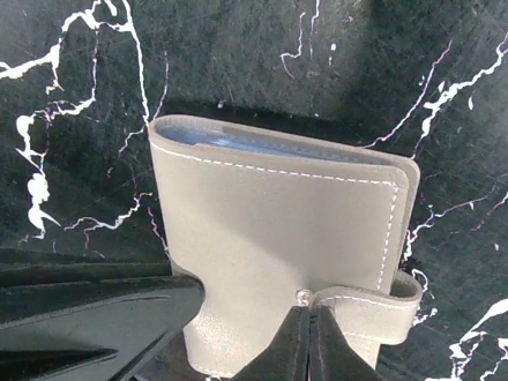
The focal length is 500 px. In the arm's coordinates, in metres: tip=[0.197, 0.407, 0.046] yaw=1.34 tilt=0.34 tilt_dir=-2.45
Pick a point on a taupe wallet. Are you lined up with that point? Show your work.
Taupe wallet: at (285, 204)
Where the gripper would land: (322, 281)
Gap right in the picture ≈ -0.011 m
Gap up in the picture ≈ 0.028 m
Picture right, in the arm's axes = (cos(yaw), sin(yaw)) = (cos(1.34), sin(1.34)) = (0.229, 0.973)
Picture up, in the arm's axes = (-sin(yaw), cos(yaw)) = (-0.973, 0.229)
Move = gap right * picture right + gap up * picture up = -0.011 * (0.229, 0.973) + 0.028 * (-0.973, 0.229) = (-0.030, -0.004) m
Target = tip + move = (0.197, 0.407) + (-0.030, -0.004) = (0.167, 0.403) m
Length of the move = sqrt((-0.030)^2 + (-0.004)^2) = 0.030 m
Lined up (within 0.02 m)? 0.030 >= 0.02, so no
